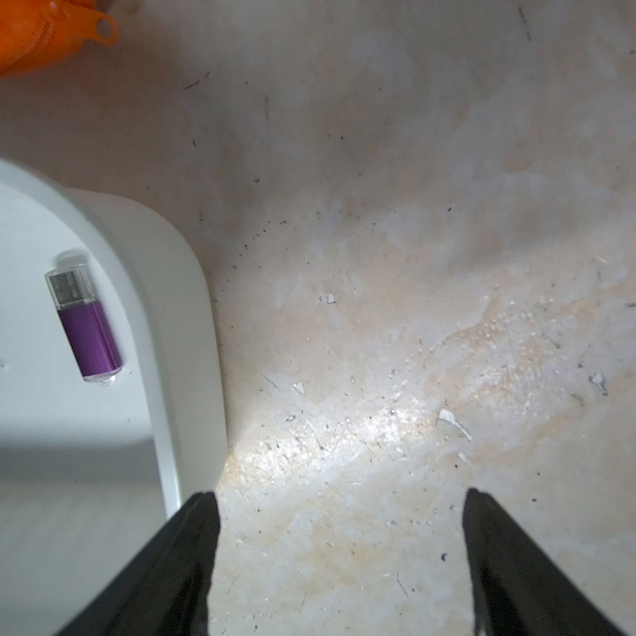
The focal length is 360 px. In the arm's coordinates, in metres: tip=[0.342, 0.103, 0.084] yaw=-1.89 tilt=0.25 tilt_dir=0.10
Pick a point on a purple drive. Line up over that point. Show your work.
Purple drive: at (87, 322)
Where the gripper would land: (345, 388)
Offset right in the image ≈ -0.117 m
Offset up in the image ≈ 0.029 m
Image right, in the arm's axes = (cos(yaw), sin(yaw)) = (cos(-1.89), sin(-1.89)) = (-0.314, -0.949)
Image up, in the arm's axes = (-sin(yaw), cos(yaw)) = (0.949, -0.314)
Move = offset right × image right + offset up × image up = -0.117 × (-0.314, -0.949) + 0.029 × (0.949, -0.314) = (0.064, 0.102) m
New position = tip + move = (0.342, 0.103) + (0.064, 0.102) = (0.406, 0.205) m
Distance to move = √(0.064² + 0.102²) = 0.120 m
Lined up before the move (within 0.02 m)? 0.120 ≥ 0.02, so no
